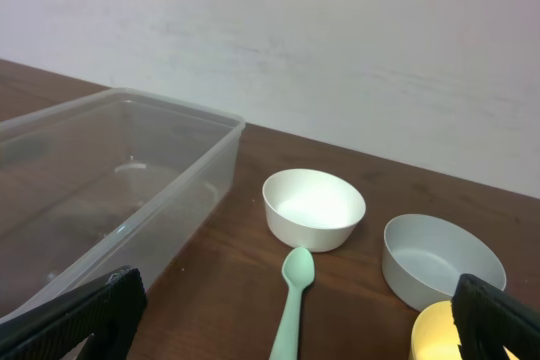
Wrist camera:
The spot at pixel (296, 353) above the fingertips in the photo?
No.
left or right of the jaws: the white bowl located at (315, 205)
Right.
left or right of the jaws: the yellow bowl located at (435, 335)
Right.
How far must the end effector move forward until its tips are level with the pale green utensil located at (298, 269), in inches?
7.2 in.
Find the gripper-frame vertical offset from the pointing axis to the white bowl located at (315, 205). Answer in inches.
Down: 5.2 in.
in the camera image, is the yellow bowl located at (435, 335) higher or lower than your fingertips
Lower.
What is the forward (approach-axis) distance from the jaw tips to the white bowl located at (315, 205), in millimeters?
290 mm.
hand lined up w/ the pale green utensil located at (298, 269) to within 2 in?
No.
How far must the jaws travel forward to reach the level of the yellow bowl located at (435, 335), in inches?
4.5 in.
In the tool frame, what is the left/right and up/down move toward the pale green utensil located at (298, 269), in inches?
Right: 0.1 in, then down: 5.6 in.
